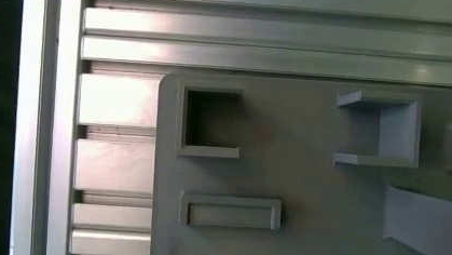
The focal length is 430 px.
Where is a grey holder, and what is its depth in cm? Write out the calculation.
Position in the image: (385, 119)
Edges: (375, 165), (379, 92)
Span in the image = √((379 − 375)² + (165 − 92)²) = 73 px
Physical span ≈ 3.9 cm
Distance = focal length × physical span / span in the image = 430 × 3.9 / 73 = 23.0 cm
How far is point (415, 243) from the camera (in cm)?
22.8
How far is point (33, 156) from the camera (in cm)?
26.2
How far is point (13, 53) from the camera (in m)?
1.102
